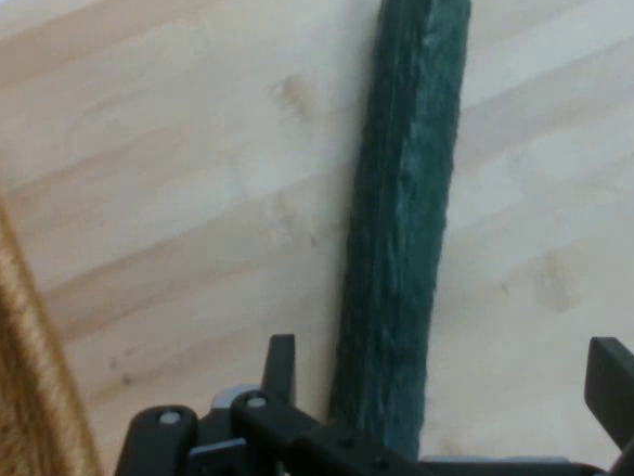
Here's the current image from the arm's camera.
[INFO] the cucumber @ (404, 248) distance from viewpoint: 251mm
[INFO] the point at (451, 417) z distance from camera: 264mm
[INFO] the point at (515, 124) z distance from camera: 291mm
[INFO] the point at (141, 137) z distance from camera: 295mm
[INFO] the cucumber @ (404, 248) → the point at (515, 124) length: 87mm
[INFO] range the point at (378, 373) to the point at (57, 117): 183mm
